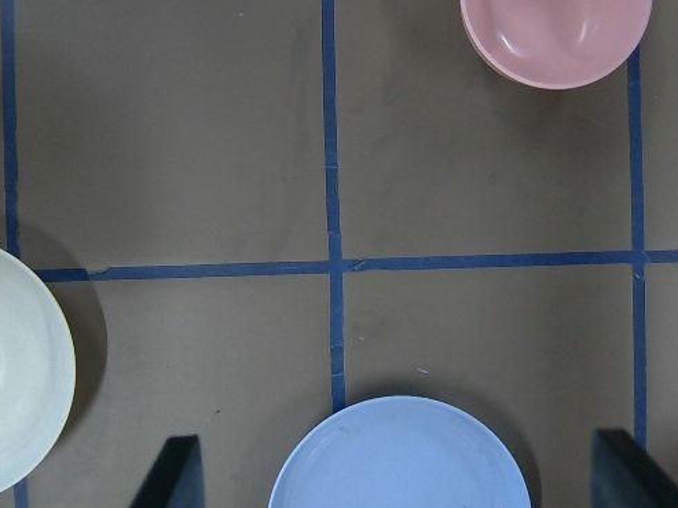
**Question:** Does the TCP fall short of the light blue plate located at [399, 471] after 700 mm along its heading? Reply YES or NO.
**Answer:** NO

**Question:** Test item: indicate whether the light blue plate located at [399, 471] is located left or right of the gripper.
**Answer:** Right

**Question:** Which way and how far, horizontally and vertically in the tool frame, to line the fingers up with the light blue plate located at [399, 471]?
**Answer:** Right by 29 mm, then down by 171 mm

